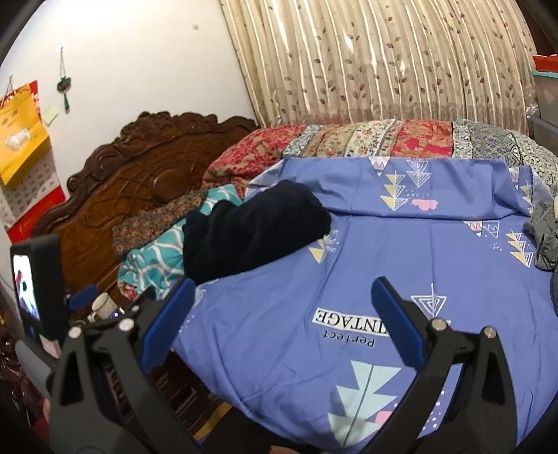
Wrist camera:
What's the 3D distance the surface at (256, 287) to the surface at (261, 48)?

1666 mm.

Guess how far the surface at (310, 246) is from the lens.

641 mm.

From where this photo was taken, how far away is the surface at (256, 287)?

551 mm.

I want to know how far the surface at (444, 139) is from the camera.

643 mm.

